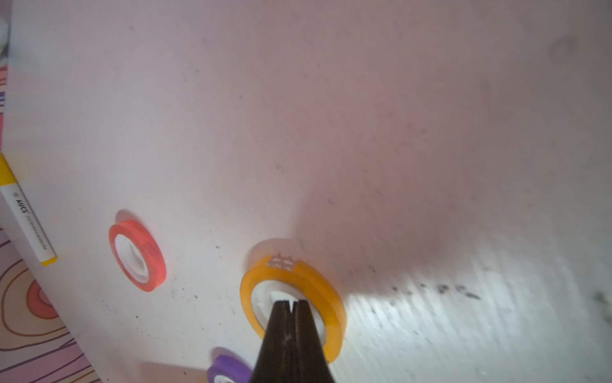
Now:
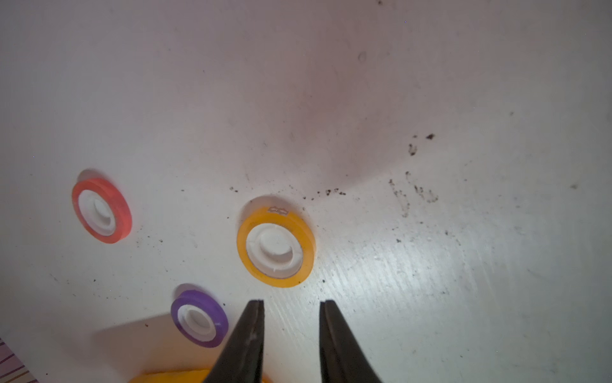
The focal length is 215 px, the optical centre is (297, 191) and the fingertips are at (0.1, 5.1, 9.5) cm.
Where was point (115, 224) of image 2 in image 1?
[148, 273]
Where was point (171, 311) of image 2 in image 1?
[208, 373]
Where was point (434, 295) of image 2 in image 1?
out of view
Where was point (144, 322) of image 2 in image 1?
[183, 369]
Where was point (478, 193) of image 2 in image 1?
out of view
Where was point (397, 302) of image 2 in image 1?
out of view
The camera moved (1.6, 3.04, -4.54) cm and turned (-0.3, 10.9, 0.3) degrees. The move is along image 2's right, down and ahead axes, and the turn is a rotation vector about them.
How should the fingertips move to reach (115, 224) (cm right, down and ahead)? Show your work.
In image 1: (148, 273)
Lens distortion: small
Corrected for the turn = (148, 273) rotated by (0.3, -10.9, -0.3) degrees = (78, 287)
Shift in y = 287 - 224 = 63 px
Pixels from centre = 287 - 191 = 96 px
Depth = (focal length × move down - pixels from centre × move ahead) / shift = (215 × 3.04 - 96 × (-4.54)) / 63 = (653.6 - (-435.84)) / 63 = 1089.44 / 63 = 17.3 cm
Right of the camera ≈ -14.7 cm
Down from the camera ≈ 2.5 cm
From the fingertips = (right, down, depth) - fingertips = (-14.7, 2.5, 17.3) - (0.1, 5.1, 9.5) = (-14.8, -2.6, 7.8) cm
Is that point where the fingertips would close? no
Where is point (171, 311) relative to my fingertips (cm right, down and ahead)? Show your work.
In image 1: (208, 373)
Lens distortion: small
Corrected for the turn = (208, 373) rotated by (0.3, -10.9, -0.3) degrees = (157, 391)
Shift in y = 391 - 311 = 80 px
Pixels from centre = 391 - 191 = 200 px
Depth = (focal length × move down - pixels from centre × move ahead) / shift = (215 × 3.04 - 200 × (-4.54)) / 80 = (653.6 - (-908)) / 80 = 1561.6 / 80 = 19.5 cm
Right of the camera ≈ -11.4 cm
Down from the camera ≈ 10.2 cm
From the fingertips = (right, down, depth) - fingertips = (-11.4, 10.2, 19.5) - (0.1, 5.1, 9.5) = (-11.5, 5.1, 10.0) cm
Is that point where the fingertips would close? no
